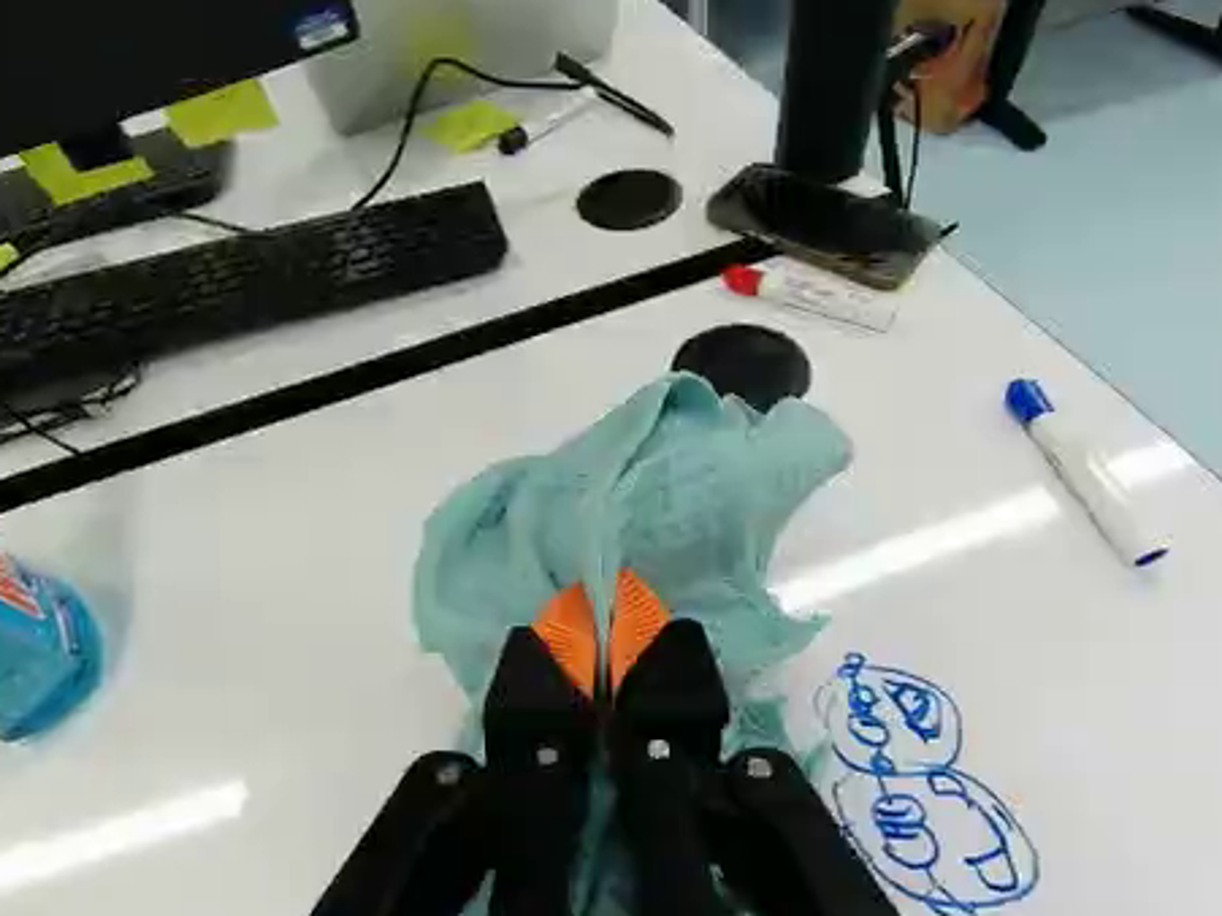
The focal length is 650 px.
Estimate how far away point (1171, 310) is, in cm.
145.0
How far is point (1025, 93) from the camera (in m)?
2.02
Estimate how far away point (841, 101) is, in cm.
47.2
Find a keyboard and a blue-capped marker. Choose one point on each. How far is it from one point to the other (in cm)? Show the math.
Keyboard: at (9, 345), depth ≈ 46.4 cm
Blue-capped marker: at (1074, 462), depth ≈ 34.5 cm
Offset in the image plane ≈ 69.0 cm
Depth offset = 46.4 - 34.5 = 11.9 cm
Total distance = √(offset in the image plane² + depth offset²) = √(69.0² + 11.9²) = 70.0 cm
